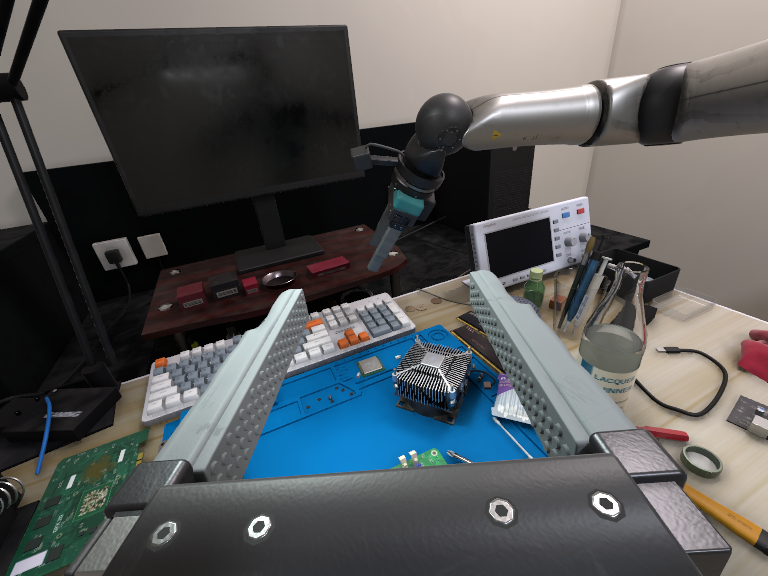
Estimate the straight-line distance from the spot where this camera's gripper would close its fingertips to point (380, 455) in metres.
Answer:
0.30

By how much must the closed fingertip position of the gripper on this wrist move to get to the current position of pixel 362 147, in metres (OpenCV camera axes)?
(-0.029, -0.185, 0.270)

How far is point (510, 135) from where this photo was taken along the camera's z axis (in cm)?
40.4

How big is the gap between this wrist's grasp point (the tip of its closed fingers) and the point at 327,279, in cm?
54.4

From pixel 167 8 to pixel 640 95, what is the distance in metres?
1.11

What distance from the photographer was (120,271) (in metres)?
1.01

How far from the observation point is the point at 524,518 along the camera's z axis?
0.05 metres

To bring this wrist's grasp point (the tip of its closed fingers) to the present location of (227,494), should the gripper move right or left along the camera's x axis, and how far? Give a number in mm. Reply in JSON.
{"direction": "left", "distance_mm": 28}

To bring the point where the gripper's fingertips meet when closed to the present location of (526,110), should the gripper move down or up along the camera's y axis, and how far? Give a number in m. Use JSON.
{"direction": "up", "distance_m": 0.209}

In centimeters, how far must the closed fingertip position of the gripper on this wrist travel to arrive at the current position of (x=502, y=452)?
31.6

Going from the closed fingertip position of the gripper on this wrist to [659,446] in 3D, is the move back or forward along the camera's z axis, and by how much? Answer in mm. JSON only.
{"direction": "back", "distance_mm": 101}

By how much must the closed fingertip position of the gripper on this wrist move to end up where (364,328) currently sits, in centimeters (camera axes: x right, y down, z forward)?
(-3.6, 6.9, 43.9)

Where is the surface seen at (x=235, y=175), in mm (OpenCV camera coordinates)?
(-320, -243, 731)

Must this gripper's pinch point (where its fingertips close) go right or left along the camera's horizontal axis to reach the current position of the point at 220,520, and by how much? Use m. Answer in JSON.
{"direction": "left", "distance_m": 0.028}

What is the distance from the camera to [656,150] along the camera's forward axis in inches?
57.88

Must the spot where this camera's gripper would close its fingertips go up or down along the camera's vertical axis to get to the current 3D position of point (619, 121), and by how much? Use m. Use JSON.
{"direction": "up", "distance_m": 0.198}

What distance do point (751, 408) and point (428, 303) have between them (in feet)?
1.53

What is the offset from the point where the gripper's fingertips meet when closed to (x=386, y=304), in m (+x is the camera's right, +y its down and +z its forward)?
(0.003, 0.028, 0.483)

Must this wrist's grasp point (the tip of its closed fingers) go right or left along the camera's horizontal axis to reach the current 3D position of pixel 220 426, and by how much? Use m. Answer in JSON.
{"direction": "left", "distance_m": 0.044}

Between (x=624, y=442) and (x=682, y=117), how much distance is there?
1.447ft
